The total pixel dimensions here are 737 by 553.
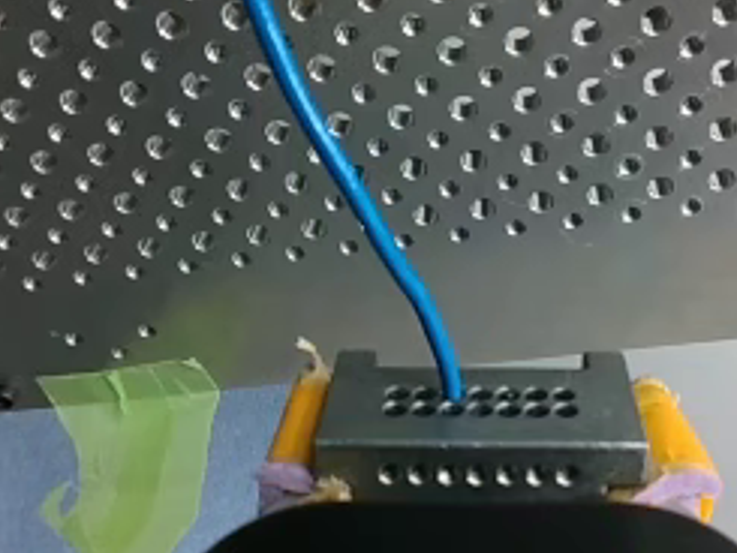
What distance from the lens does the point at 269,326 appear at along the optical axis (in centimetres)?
35.6

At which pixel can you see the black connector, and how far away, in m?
(476, 416), 0.115 m

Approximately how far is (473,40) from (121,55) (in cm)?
10.6

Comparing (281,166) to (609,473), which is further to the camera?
(281,166)

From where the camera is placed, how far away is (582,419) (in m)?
0.113

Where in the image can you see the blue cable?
(320, 136)

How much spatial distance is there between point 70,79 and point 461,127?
4.77 inches

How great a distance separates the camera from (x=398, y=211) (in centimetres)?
31.2

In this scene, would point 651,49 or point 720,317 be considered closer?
point 651,49

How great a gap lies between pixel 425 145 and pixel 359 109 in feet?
0.080

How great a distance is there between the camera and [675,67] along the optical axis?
0.264 meters

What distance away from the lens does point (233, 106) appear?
29.3cm

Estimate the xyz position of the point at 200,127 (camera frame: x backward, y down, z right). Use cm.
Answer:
(-29.7, -4.8, -5.3)

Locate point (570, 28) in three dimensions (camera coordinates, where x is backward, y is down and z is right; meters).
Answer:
(-0.260, -0.073, 0.059)

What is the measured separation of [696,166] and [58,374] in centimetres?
26.3

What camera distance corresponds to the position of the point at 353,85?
281 millimetres

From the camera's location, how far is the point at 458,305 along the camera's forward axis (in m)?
0.339

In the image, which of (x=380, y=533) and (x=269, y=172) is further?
(x=269, y=172)

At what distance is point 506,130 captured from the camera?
11.32 inches
